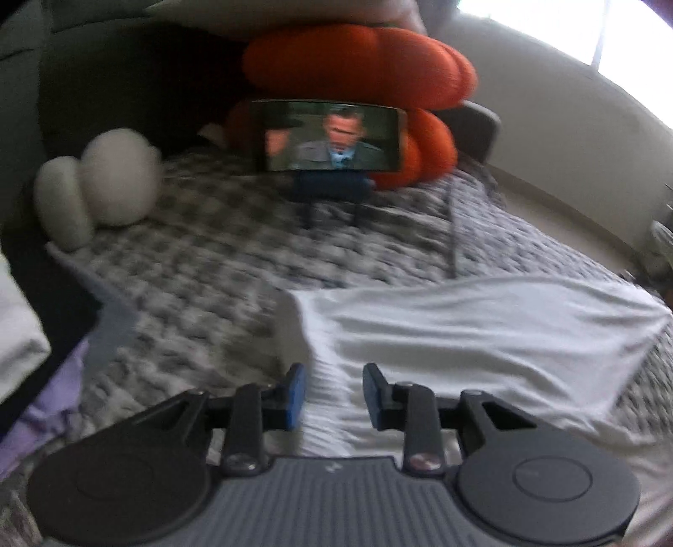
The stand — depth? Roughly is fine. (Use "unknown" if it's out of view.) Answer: approximately 30 cm
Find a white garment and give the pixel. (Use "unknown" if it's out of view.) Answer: (483,336)
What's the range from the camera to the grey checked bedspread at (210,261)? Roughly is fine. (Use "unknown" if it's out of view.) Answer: approximately 27 cm
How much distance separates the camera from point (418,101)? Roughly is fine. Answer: approximately 35 cm
